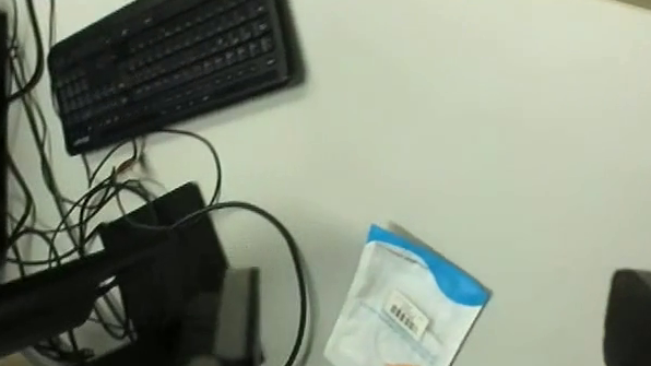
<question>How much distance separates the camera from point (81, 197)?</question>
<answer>115.7 centimetres</answer>
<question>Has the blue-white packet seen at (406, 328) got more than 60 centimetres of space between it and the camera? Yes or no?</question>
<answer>Yes</answer>
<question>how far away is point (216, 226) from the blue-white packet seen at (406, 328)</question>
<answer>29.4 centimetres</answer>
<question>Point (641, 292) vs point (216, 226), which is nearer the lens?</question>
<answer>Point (641, 292)</answer>
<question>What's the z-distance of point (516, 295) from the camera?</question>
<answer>71.9 centimetres</answer>
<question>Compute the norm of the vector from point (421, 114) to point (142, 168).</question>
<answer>45.3 centimetres</answer>
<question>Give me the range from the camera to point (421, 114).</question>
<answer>75.2 centimetres</answer>
